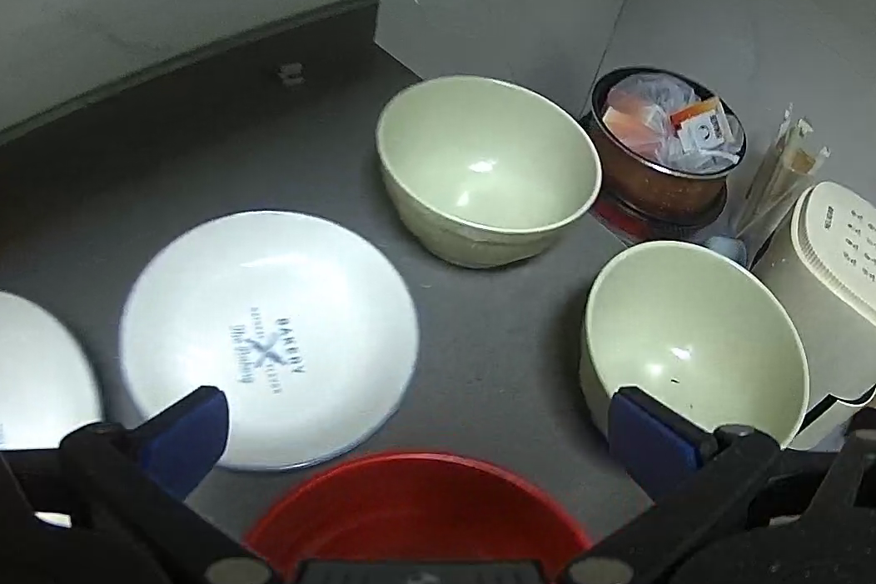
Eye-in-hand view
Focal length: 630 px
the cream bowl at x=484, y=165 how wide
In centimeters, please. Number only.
13.7
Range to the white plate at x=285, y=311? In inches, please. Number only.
14.2
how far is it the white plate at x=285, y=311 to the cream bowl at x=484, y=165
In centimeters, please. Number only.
18.4
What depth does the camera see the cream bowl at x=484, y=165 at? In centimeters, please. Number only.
45.4
